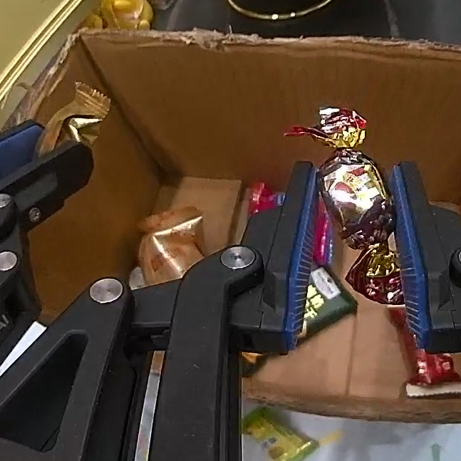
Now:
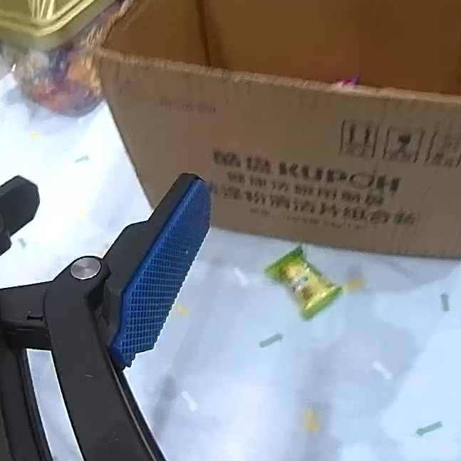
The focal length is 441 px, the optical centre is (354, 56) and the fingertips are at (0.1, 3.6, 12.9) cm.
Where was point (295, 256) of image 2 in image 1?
[259, 416]
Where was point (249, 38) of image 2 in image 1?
[183, 132]
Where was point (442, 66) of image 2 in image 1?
[438, 163]
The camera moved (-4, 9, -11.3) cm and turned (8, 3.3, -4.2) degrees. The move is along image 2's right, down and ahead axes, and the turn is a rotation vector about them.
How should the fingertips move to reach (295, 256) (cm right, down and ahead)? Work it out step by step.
In image 1: (259, 416)
Lens distortion: too large to triangulate
Depth ~ 26.1 cm
Right of the camera ~ -3.8 cm
Down from the camera ~ 12.9 cm
Offset = (right, down, depth) - fingertips = (-3.8, 12.9, 26.1) - (0.1, 3.6, 12.9) = (-3.9, 9.3, 13.2) cm
Is that point where the fingertips would close? no
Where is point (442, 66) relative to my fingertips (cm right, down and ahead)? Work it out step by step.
In image 1: (438, 163)
Lens distortion: small
With the camera's turn undone = (438, 163) rotated by (-8, -3.3, 4.2) degrees = (405, 235)
Disparity in y = 235 - 66 = 169 px
Pixels from centre = 235 - 56 = 179 px
Depth = (focal length * move down - pixels from centre * move ahead) / disparity = (441 * 9 - 179 * (-11.3)) / 169 = (3969 - (-2022.7)) / 169 = 5991.7 / 169 = 35.5 cm
Right of the camera ~ 7.2 cm
Down from the camera ~ 0.9 cm
Offset = (right, down, depth) - fingertips = (7.2, 0.9, 35.5) - (0.1, 3.6, 12.9) = (7.1, -2.7, 22.6) cm
Is that point where the fingertips would close? no
